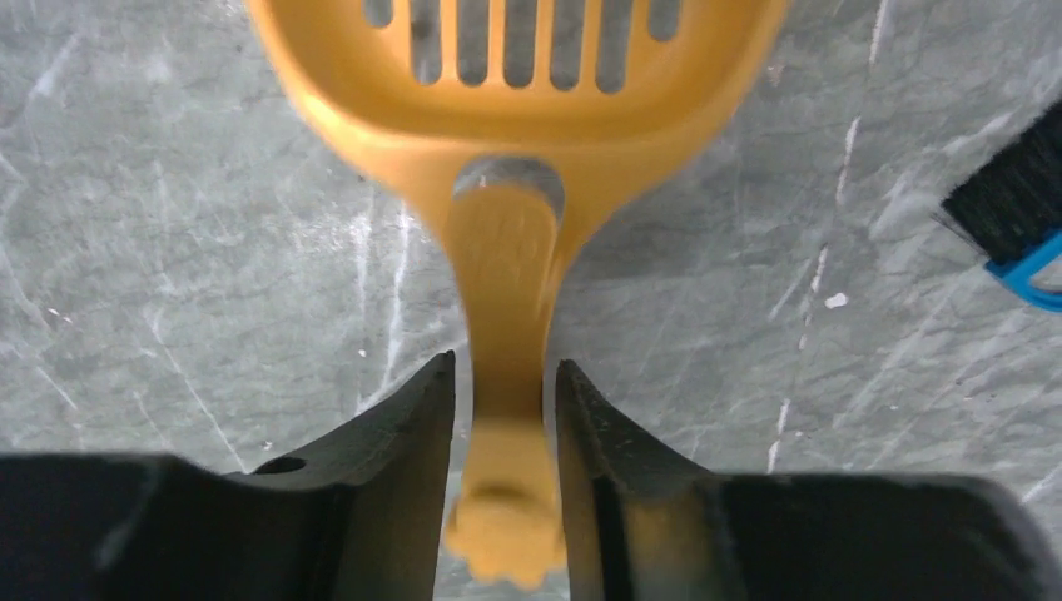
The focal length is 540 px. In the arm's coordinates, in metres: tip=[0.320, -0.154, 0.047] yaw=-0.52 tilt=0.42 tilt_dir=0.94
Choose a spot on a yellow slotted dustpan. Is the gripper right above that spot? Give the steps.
Yellow slotted dustpan: pixel (526, 132)
Spot straight below the gripper: (507, 367)
Gap right in the picture ≈ 0.005 m
Gap up in the picture ≈ 0.062 m
Picture right, in the arm's axes = (cos(yaw), sin(yaw)) = (cos(-0.52), sin(-0.52)) = (0.868, -0.497)
Picture up, in the arm's axes = (-sin(yaw), cos(yaw)) = (0.497, 0.868)
Move = gap right · picture right + gap up · picture up = 0.005 · (0.868, -0.497) + 0.062 · (0.497, 0.868) = (0.035, 0.051) m
Goal = tip + move = (0.320, -0.154) + (0.035, 0.051) = (0.355, -0.103) m
Length of the move = √(0.035² + 0.051²) = 0.062 m
Lined up (within 0.02 m)? 0.062 ≥ 0.02, so no
